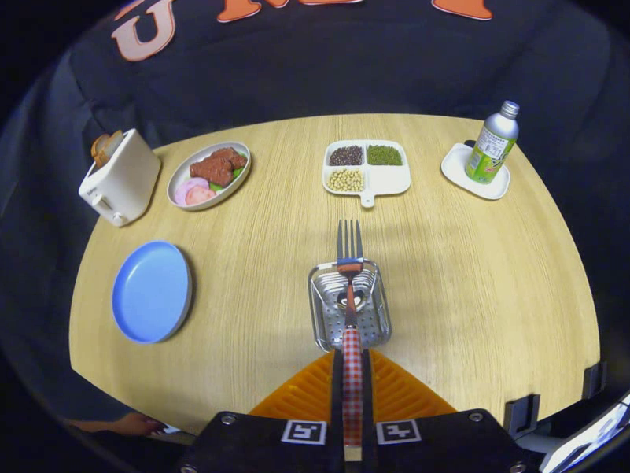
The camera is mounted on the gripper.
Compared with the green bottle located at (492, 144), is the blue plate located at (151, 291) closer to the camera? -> no
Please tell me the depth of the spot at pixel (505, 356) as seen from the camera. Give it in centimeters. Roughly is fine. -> about 24cm
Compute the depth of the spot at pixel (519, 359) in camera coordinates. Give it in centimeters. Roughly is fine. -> about 23cm
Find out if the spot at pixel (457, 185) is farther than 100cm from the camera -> no
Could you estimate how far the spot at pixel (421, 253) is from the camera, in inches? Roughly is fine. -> about 14in
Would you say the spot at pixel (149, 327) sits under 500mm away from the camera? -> yes
